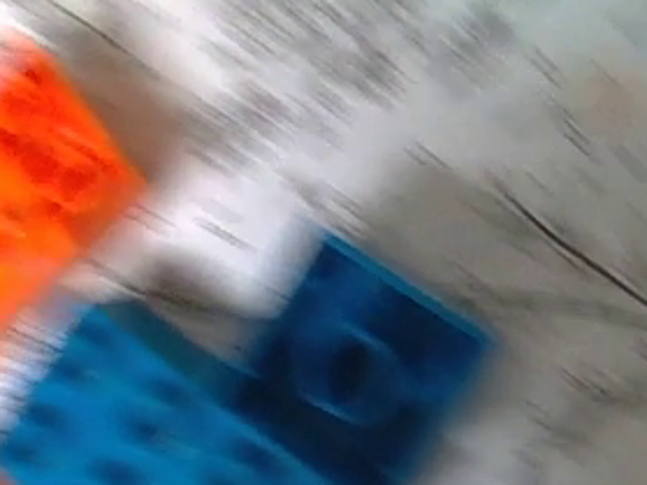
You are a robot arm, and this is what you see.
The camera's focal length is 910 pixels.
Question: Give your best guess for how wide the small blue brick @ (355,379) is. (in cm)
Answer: 2.9 centimeters.

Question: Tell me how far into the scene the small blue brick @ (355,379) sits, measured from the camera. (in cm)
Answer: 13.4 centimeters.

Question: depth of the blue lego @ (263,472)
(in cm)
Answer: 13.6 centimeters.

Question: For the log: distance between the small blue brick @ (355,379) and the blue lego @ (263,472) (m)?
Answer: 0.020 meters.

